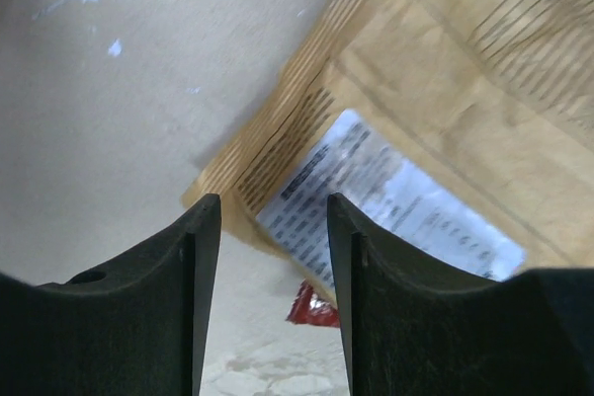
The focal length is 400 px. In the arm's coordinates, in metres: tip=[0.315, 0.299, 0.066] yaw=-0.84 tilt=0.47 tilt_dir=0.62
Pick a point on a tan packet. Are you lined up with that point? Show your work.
Tan packet: at (444, 62)
Going straight down, the gripper lands at: (273, 192)
Gap right in the picture ≈ 0.065 m
Gap up in the picture ≈ 0.048 m
Picture right, in the arm's axes = (cos(yaw), sin(yaw)) = (cos(-0.84), sin(-0.84)) = (0.667, -0.745)
Picture up, in the arm's axes = (-sin(yaw), cos(yaw)) = (0.745, 0.667)
Move = gap right × picture right + gap up × picture up = 0.065 × (0.667, -0.745) + 0.048 × (0.745, 0.667) = (0.079, -0.016) m
Target = tip + move = (0.315, 0.299) + (0.079, -0.016) = (0.394, 0.283) m
Length of the move = √(0.079² + (-0.016)²) = 0.081 m
Lined up (within 0.02 m)? 0.081 ≥ 0.02, so no
